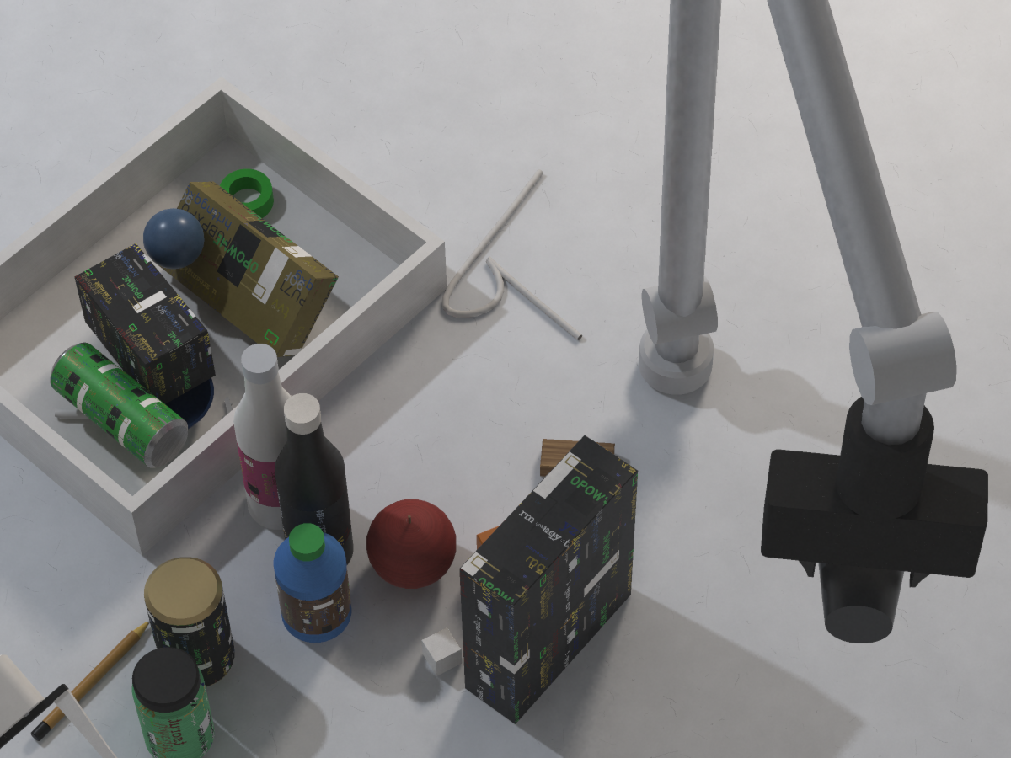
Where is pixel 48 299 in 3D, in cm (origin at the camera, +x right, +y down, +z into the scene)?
(-43.7, -7.6, 260.8)

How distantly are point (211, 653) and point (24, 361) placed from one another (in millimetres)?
399

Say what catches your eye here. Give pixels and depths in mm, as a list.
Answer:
- bottle (312, 584): 2325 mm
- can (119, 405): 2448 mm

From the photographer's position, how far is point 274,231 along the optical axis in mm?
2564

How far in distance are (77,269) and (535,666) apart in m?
0.643

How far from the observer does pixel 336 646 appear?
2399 millimetres

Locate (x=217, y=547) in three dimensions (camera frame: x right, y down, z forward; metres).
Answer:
(-0.259, 0.152, 2.456)

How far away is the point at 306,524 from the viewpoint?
2.320 meters

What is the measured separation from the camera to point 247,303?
2.549 metres

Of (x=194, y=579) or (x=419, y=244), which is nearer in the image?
(x=194, y=579)

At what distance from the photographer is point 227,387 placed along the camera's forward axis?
8.366 feet

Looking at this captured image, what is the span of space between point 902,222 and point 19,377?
2.822 ft

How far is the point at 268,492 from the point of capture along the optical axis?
2413mm

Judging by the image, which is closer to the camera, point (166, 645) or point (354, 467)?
point (166, 645)

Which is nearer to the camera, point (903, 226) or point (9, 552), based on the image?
point (9, 552)

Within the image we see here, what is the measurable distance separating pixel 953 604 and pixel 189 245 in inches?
30.32

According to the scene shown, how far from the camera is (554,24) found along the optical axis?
280.0 cm

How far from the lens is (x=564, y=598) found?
7.471 feet
